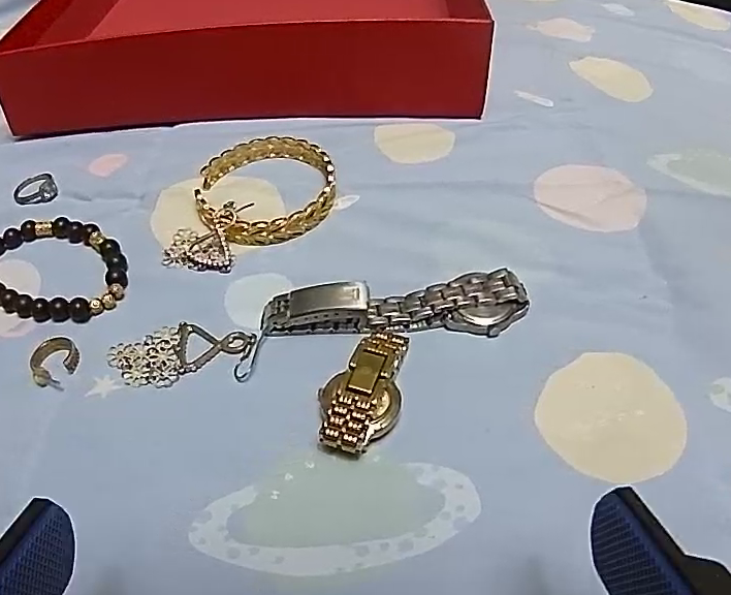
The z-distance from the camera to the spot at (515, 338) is 19.7 cm.
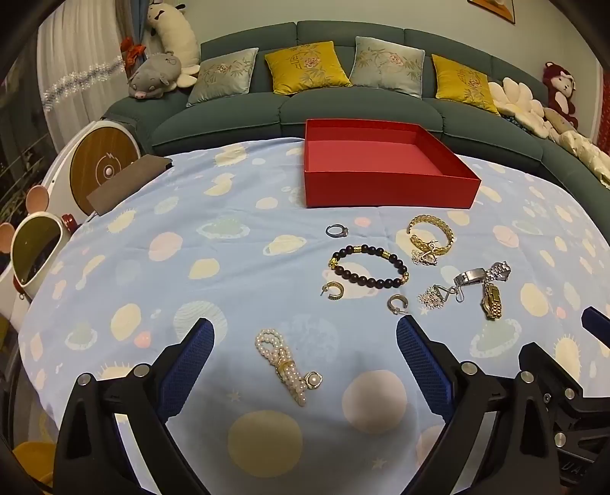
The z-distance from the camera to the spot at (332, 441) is 12.0 cm.
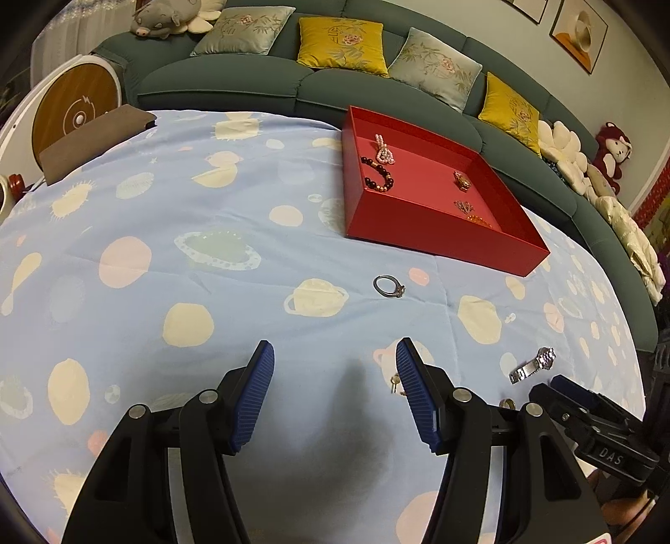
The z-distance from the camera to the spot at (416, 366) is 9.6 cm.
